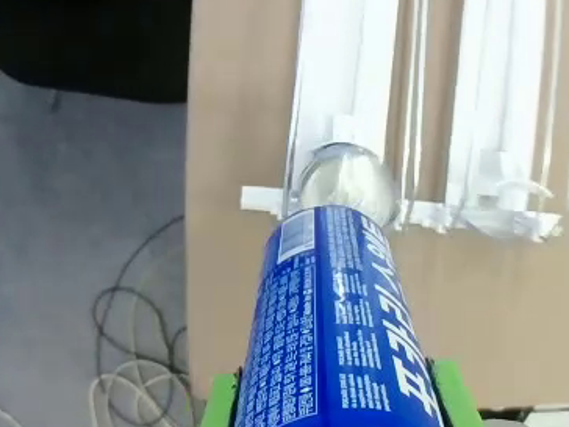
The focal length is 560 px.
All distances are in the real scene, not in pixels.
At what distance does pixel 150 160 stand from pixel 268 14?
38.61 inches

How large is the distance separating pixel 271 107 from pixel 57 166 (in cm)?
109.0

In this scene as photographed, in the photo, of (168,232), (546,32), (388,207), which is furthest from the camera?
(168,232)

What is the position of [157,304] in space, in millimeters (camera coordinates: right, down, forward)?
(-321, 224, 1376)

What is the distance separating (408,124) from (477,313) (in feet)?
0.529

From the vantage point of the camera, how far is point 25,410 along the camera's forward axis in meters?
1.432

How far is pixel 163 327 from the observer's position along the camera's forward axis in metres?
1.383

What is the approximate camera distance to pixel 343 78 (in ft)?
1.319

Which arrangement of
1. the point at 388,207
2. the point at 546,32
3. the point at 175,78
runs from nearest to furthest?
the point at 388,207, the point at 546,32, the point at 175,78

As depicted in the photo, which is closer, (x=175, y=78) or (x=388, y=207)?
(x=388, y=207)

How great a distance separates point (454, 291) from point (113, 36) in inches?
27.69

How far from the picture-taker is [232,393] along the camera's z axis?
140 mm

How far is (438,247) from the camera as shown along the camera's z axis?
42.4 cm

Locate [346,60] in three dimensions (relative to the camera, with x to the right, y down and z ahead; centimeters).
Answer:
(4.4, -11.2, 40.0)

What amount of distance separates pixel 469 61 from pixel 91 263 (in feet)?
3.881

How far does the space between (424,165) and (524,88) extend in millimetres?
99

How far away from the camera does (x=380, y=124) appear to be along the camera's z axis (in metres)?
0.405

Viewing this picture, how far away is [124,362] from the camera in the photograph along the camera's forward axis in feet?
4.591

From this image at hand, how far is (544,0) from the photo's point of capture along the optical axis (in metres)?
0.388

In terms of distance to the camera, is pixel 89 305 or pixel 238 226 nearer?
pixel 238 226

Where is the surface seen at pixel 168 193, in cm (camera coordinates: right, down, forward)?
(-28.1, -5.0, 134.0)

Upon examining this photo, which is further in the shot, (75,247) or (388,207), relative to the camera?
(75,247)

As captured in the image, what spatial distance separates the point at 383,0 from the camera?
0.393 metres
